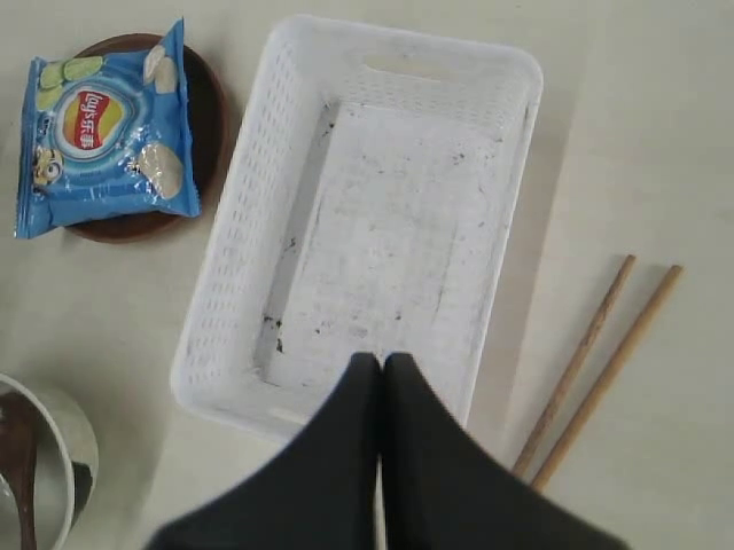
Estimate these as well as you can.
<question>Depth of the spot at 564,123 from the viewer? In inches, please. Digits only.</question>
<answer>14.5</answer>
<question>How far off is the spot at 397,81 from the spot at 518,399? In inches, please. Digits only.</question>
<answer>8.2</answer>
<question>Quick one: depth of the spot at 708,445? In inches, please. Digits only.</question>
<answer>12.9</answer>
